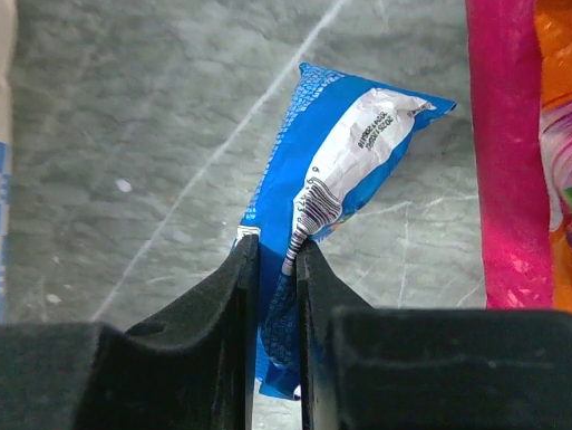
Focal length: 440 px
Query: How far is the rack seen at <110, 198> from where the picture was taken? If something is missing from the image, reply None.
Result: None
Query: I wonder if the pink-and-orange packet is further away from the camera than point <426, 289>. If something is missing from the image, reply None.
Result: no
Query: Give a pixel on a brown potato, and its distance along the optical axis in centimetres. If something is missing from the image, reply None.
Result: None
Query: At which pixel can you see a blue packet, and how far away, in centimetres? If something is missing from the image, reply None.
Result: <338, 168>, 13.3 cm
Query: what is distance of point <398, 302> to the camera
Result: 23.1 cm
